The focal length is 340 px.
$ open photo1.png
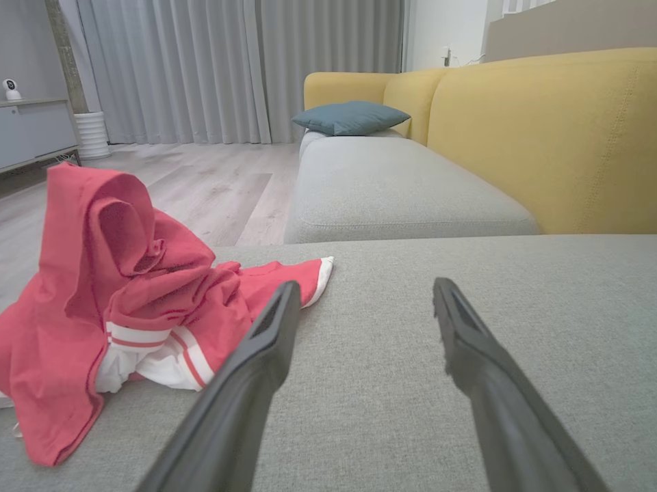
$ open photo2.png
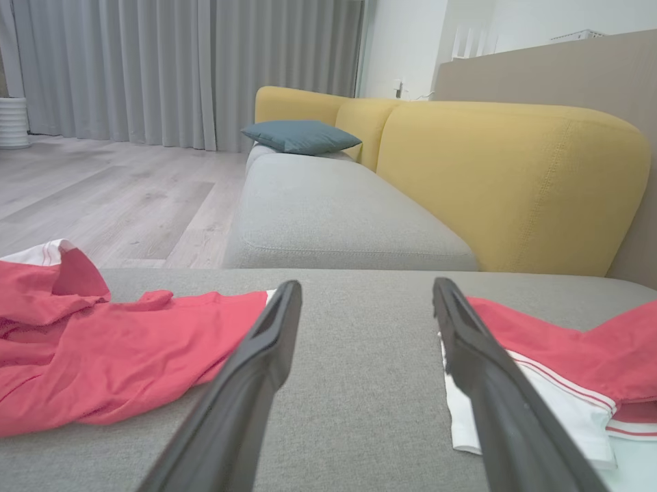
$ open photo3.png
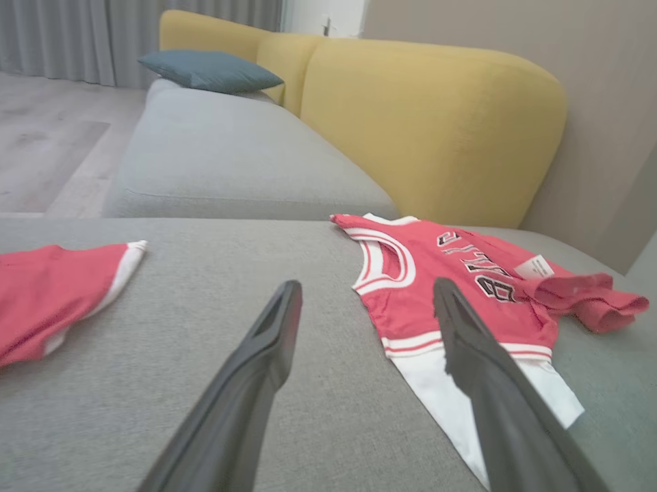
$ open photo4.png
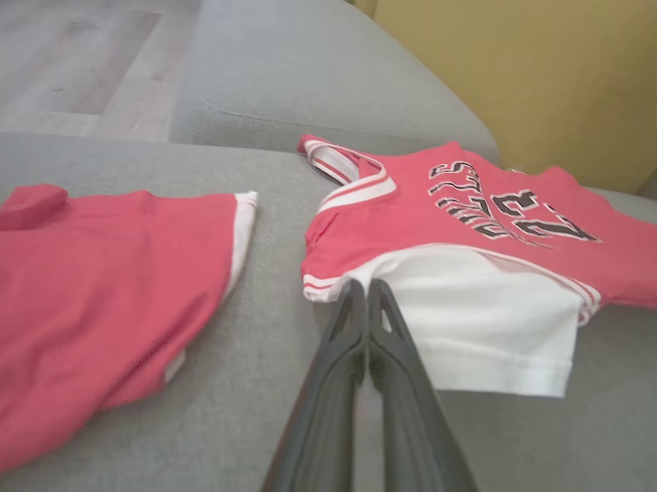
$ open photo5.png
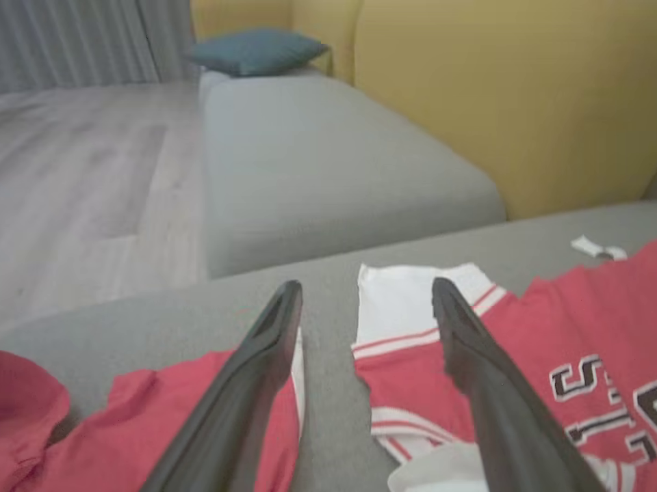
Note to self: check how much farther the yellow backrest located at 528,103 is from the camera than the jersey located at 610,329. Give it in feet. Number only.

1.1

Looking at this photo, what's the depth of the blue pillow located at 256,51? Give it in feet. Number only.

4.6

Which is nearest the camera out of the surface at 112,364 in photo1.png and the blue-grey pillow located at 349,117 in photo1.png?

surface at 112,364 in photo1.png

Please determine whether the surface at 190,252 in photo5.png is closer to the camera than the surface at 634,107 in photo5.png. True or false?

False.

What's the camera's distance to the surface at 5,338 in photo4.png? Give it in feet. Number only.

0.4

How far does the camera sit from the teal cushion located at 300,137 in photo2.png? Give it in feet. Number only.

5.5

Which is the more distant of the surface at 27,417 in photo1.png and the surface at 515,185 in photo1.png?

surface at 515,185 in photo1.png

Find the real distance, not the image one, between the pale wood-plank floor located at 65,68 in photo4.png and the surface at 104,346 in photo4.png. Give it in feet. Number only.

4.7

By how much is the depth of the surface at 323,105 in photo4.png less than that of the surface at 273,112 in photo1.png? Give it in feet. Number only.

10.2

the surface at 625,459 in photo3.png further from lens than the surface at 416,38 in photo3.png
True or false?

False.

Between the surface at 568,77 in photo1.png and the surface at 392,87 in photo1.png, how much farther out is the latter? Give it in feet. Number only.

5.8

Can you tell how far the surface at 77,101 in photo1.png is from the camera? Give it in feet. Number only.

9.6

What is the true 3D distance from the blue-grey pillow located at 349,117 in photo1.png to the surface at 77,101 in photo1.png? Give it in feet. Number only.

8.3

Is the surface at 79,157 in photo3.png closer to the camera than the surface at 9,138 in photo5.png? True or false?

True.

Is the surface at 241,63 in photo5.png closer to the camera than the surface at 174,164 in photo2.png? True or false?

True.

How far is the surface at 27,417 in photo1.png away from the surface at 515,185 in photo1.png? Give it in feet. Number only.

3.2

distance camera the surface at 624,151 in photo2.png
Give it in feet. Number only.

2.0

